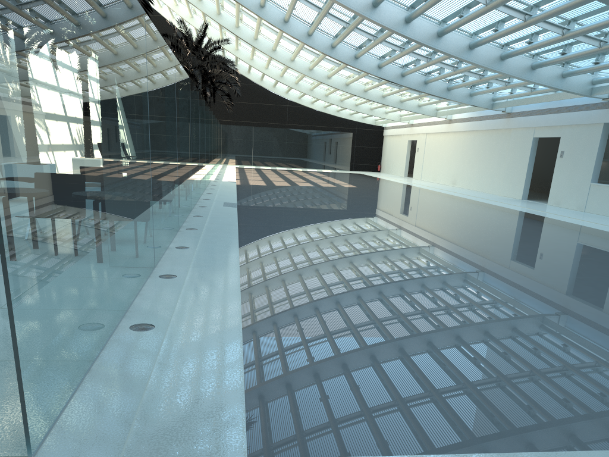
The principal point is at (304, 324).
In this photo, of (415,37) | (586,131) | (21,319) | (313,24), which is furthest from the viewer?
(313,24)

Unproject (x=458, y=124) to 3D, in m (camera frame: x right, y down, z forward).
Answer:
(7.58, -9.91, 25.57)

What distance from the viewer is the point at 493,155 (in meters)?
22.2

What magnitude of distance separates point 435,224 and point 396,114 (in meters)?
22.8

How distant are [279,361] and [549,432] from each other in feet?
5.92

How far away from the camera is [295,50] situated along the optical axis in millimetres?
22501

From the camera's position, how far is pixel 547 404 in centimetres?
333

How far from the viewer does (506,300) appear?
575cm

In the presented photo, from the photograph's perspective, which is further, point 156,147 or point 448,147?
point 448,147

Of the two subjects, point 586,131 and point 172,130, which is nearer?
point 172,130

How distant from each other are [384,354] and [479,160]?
72.7 feet

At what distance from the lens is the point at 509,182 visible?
20.8 m

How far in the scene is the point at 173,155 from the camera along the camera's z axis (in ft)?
25.6

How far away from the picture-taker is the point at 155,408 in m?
2.95

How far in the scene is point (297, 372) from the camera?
360cm

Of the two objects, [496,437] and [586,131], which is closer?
[496,437]

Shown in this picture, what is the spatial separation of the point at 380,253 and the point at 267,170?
2668 cm

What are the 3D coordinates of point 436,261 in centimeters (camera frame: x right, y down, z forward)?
(195, -93, 763)

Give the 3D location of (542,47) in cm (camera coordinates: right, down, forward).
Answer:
(572, -666, 1246)

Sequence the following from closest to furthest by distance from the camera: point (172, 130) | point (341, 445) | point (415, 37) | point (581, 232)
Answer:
point (341, 445) → point (172, 130) → point (581, 232) → point (415, 37)

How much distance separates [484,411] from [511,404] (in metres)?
0.24

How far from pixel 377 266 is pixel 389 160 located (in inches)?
1272

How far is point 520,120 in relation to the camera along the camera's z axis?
20.0 m
